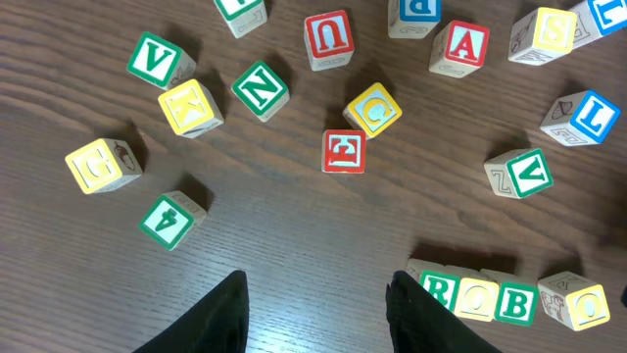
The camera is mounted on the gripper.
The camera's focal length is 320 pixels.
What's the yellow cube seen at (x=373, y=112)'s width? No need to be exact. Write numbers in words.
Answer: Thirty-four millimetres.
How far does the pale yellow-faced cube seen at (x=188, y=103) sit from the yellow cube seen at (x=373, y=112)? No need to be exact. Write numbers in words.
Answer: One hundred twenty-nine millimetres.
